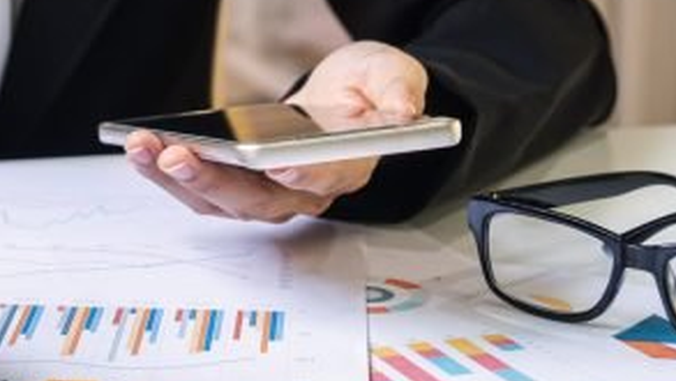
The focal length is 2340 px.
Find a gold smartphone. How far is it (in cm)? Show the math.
Position in the image: (289, 132)
Edge pixels: (100, 132), (460, 132)
Size in pixels = 460 - 100 = 360 px
Actual size: about 13.8 cm
Distance = focal length * actual size / size in pixels = 2340 * 13.8 / 360 = 89.7 cm
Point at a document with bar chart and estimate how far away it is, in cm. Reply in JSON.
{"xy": [109, 292], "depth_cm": 90.4}
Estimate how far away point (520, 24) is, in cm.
114.5
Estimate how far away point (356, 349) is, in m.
0.84
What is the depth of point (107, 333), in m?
0.86
